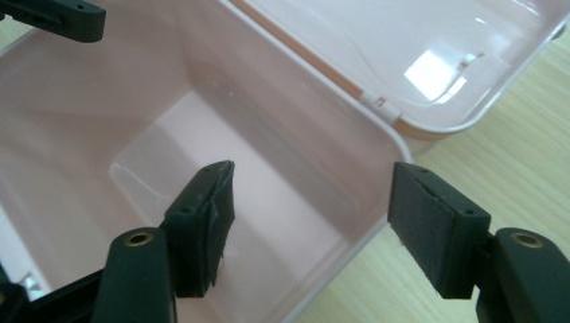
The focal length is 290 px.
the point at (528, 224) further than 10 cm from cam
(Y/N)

Y

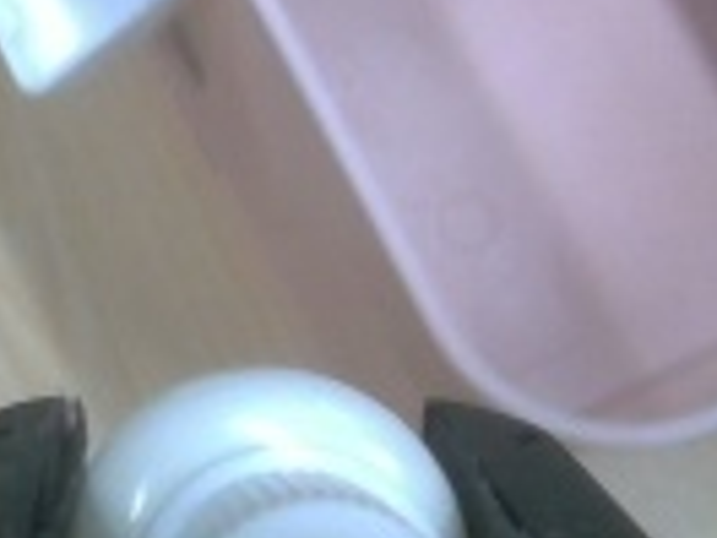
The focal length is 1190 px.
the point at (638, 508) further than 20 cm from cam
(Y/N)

Y

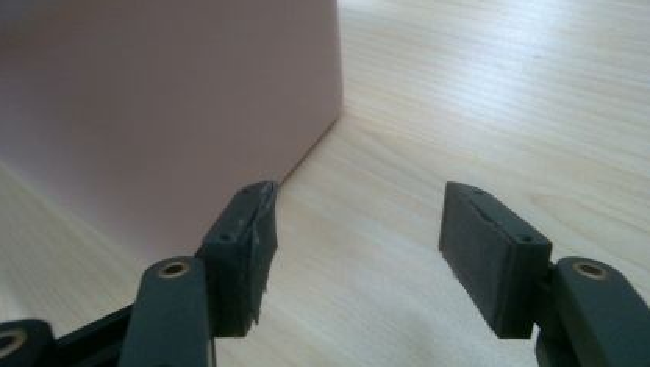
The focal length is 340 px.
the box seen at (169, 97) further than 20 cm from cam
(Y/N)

N

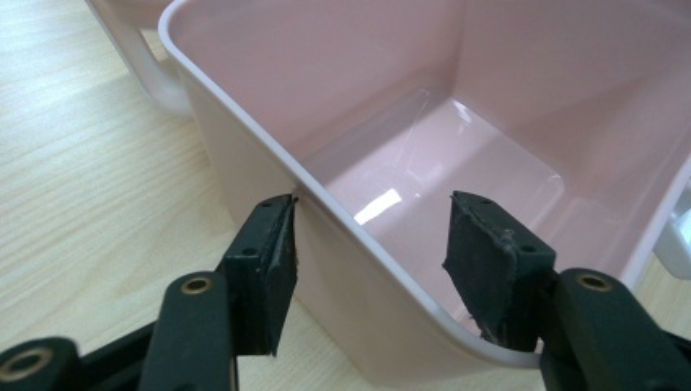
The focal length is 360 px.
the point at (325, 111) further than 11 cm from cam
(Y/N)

Y

